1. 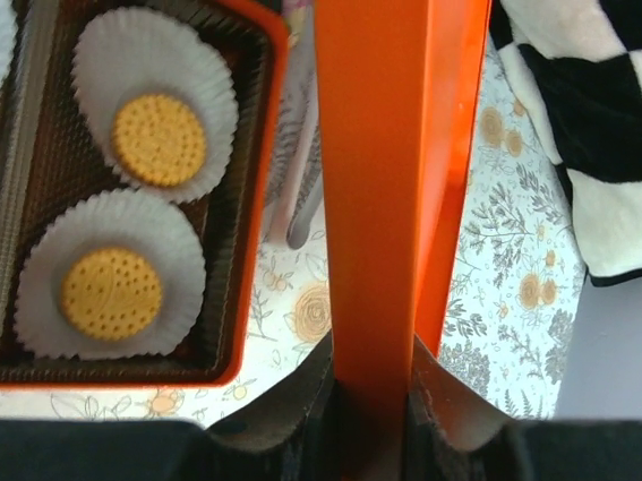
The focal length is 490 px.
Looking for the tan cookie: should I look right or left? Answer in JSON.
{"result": "left"}
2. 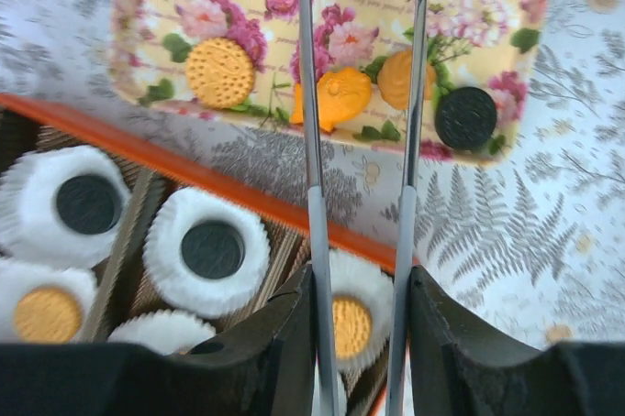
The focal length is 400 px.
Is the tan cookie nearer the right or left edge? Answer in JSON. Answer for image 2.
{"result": "left"}
